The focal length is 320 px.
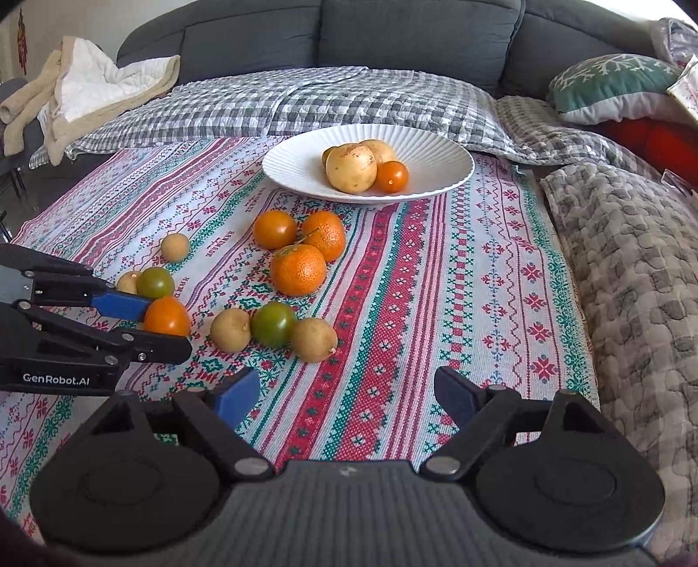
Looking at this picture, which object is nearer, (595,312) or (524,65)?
(595,312)

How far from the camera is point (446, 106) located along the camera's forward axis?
409 millimetres

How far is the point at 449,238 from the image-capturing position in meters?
0.25

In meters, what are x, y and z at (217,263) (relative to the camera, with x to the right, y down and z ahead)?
(-0.106, -0.027, 0.253)

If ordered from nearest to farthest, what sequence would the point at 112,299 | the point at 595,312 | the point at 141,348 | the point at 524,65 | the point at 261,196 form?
the point at 141,348
the point at 112,299
the point at 595,312
the point at 261,196
the point at 524,65

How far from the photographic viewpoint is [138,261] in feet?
0.84

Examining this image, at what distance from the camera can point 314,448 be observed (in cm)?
14.5

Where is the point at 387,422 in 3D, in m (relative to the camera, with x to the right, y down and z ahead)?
(0.021, 0.064, 0.156)

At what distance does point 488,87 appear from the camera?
68.2 cm

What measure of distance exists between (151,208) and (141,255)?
0.09 metres

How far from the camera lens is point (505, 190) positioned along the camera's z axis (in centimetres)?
31.8

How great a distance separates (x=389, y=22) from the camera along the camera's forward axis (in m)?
0.66

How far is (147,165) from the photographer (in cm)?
43.9

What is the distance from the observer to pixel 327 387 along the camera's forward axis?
0.566ft

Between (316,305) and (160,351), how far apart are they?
103 millimetres

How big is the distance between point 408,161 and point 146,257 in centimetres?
29.4

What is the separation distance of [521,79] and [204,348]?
926mm

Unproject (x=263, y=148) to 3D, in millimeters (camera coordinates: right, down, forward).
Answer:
(-119, -212, 423)

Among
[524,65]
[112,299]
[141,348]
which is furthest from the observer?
[524,65]

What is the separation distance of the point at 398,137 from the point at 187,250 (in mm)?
277

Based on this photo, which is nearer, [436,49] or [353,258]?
[353,258]

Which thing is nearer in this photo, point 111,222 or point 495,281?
point 495,281

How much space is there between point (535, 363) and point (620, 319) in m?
0.09
